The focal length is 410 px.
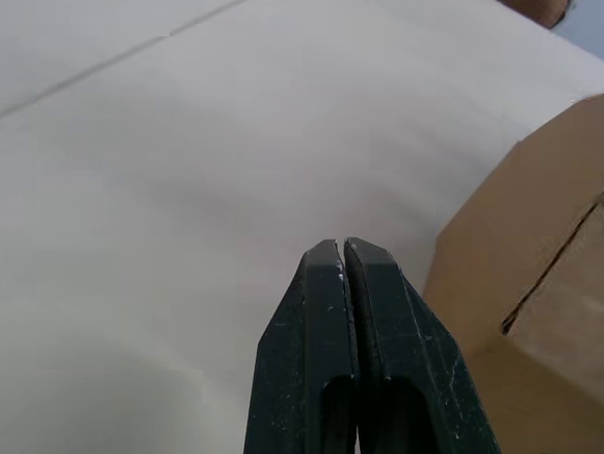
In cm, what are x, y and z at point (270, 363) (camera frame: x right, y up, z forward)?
(-0.5, -2.0, 6.2)

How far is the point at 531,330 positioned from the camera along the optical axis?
82mm

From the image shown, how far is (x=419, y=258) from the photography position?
0.196m

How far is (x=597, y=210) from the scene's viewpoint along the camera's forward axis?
0.089 meters

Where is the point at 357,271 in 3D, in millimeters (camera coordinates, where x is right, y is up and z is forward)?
(10, -8, 76)

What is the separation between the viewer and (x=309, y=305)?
67 mm

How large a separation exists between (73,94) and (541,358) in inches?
8.57

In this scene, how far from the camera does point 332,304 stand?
0.067m

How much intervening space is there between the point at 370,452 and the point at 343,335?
2.0cm

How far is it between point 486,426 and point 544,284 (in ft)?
0.141

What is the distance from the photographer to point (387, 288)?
69 millimetres

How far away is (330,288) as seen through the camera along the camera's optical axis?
70mm

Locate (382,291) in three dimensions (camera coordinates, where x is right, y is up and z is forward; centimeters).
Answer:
(1.3, -1.1, 6.9)

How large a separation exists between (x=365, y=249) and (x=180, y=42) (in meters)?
0.228

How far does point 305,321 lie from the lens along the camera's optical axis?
0.215ft

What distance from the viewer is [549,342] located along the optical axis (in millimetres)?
81
